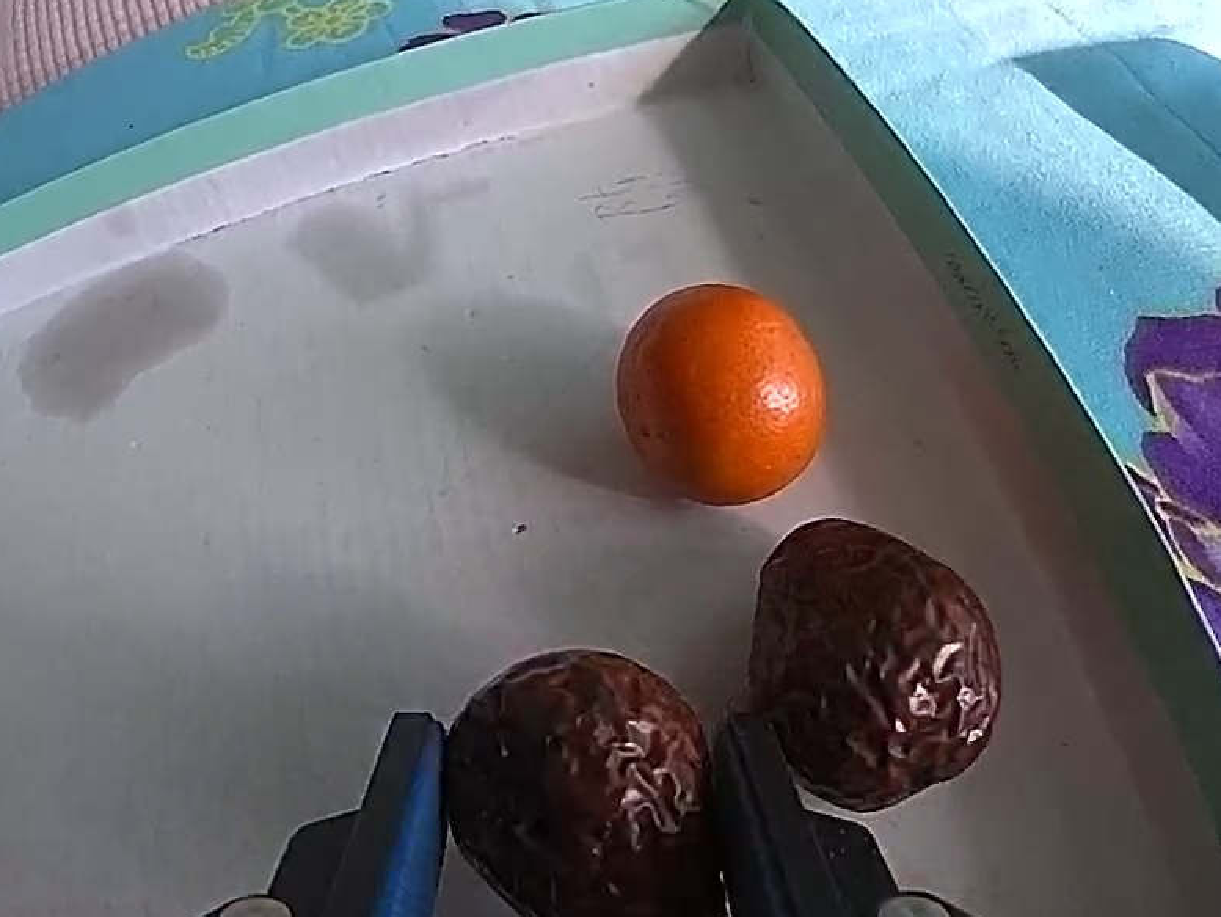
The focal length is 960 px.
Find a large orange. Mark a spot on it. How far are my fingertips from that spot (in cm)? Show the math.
Where the fingertips would meet: pixel (577, 759), depth ≈ 12.9 cm
Large orange: pixel (718, 374), depth ≈ 14.1 cm
Forward = object depth − fingertip depth = 14.1 − 12.9 = 1.2 cm
Right of the fingertips ≈ 2.1 cm
Down from the fingertips ≈ -5.4 cm
Distance = √(forward² + right² + down²) = √(1.2² + 2.1² + (-5.4)²) = 5.9 cm
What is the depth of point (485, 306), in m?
0.199
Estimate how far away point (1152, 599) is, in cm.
12.1
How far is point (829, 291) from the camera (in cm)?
18.6
